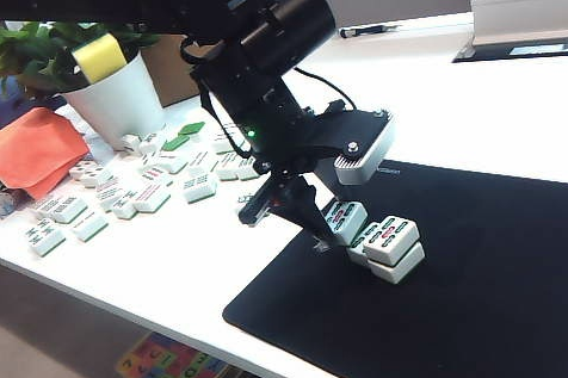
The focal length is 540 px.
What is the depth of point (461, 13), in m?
0.90
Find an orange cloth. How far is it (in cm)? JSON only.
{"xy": [31, 147], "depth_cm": 93.9}
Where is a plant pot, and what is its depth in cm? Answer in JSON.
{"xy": [128, 97], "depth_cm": 92.8}
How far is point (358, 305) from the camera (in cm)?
50.5
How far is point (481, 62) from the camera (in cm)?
79.7
